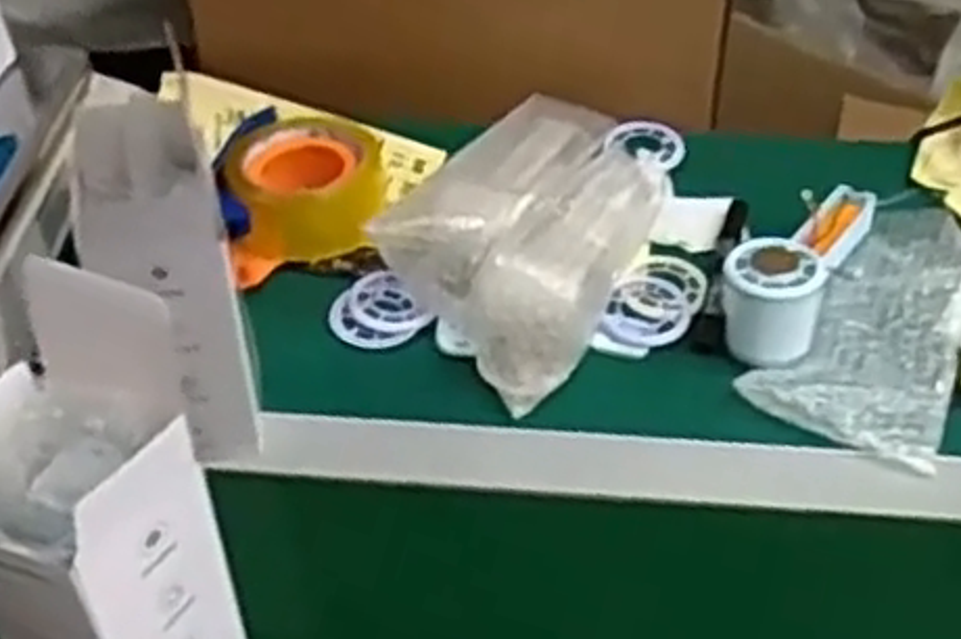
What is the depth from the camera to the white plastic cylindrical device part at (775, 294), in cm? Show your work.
Edge pixels: (775, 238), (775, 367)
Physical size parallel to the image plane ~ 7.7 cm
Apparent size = 367 - 238 = 129 px
Focal length ~ 1330 px
Distance from the camera = focal length * physical size / apparent size = 1330 * 7.7 / 129 = 79.4 cm
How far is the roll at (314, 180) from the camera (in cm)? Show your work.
Edge pixels: (222, 181), (386, 181)
Physical size parallel to the image plane ~ 10.9 cm
Apparent size = 386 - 222 = 164 px
Distance from the camera = focal length * physical size / apparent size = 1330 * 10.9 / 164 = 88.4 cm
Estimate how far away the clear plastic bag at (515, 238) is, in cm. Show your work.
Edge pixels: (448, 324), (647, 163)
Physical size parallel to the image plane ~ 16.2 cm
Apparent size = sqrt((647 - 448)**2 + (324 - 163)**2) = 256 px
Distance from the camera = focal length * physical size / apparent size = 1330 * 16.2 / 256 = 84.2 cm
